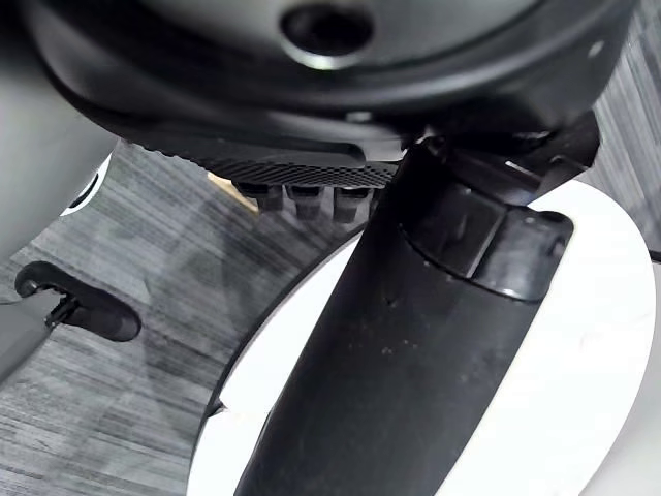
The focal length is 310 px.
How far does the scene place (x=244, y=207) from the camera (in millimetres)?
604

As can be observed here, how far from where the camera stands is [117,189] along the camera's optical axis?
53.1cm

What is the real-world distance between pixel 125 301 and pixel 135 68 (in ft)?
2.193

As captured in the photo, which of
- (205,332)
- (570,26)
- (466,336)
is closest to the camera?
(570,26)

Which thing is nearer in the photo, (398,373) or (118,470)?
(398,373)

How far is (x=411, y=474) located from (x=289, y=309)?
9.56 inches

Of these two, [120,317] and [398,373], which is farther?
[120,317]

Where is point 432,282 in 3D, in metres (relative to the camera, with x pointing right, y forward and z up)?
(0.018, 0.060, -0.003)

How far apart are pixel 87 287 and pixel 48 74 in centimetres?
59.4

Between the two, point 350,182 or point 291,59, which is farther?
point 350,182

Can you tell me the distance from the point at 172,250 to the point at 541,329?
2.097ft

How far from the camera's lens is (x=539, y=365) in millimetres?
481

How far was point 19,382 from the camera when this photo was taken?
0.567 metres

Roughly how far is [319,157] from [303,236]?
602 millimetres

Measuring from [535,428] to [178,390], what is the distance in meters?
0.704

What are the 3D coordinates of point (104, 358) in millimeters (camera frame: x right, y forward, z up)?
(-461, 602, -179)

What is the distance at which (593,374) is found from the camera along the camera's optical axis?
54.2 cm

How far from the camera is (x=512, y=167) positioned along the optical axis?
0.056 metres

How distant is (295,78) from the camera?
43 mm

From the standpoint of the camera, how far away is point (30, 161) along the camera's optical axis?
0.326 feet

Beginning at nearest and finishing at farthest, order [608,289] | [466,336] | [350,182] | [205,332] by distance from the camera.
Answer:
[466,336] < [350,182] < [608,289] < [205,332]

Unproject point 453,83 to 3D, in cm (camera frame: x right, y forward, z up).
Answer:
(1.6, 4.3, 2.6)

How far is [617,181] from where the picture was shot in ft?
3.179
